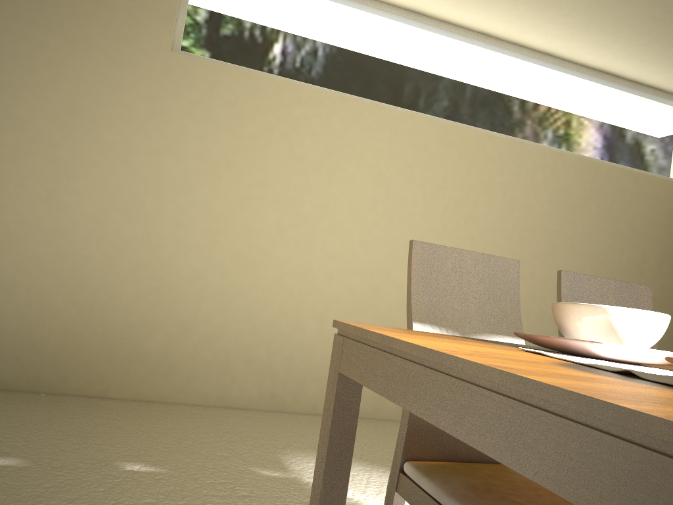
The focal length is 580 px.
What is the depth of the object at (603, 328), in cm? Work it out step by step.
Edges: (553, 316), (666, 330)
Actual span ≈ 24.4 cm
Span in pixels = √((666 − 553)² + (330 − 316)²) = 114 px
Distance = focal length × actual span / span in pixels = 580 × 24.4 / 114 = 124.1 cm
